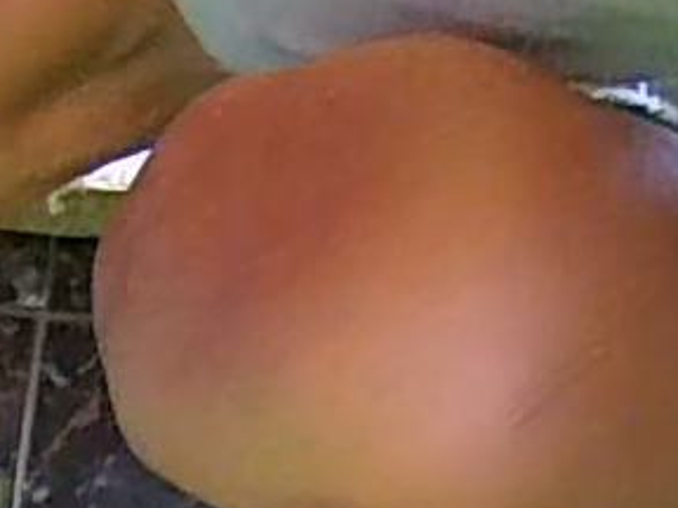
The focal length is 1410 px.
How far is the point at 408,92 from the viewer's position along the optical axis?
0.27 metres

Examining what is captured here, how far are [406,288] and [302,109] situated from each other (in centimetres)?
4.6

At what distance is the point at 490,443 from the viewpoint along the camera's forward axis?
27.0cm

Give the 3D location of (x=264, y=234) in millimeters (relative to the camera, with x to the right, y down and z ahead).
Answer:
(-14, -4, 267)

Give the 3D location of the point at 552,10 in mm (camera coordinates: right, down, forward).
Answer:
(44, -52, 318)

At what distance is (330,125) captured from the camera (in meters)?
0.27

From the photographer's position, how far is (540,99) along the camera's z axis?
282 millimetres

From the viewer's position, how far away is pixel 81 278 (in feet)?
2.29

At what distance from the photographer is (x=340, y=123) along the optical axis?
0.27 meters

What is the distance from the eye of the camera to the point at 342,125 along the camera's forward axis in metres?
0.27

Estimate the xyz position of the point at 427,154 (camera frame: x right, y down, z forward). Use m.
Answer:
(0.015, -0.018, 0.262)

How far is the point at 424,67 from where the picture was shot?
0.912 ft

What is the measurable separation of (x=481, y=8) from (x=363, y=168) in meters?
0.07

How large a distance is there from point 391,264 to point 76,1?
146 millimetres

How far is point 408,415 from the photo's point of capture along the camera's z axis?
0.26 metres
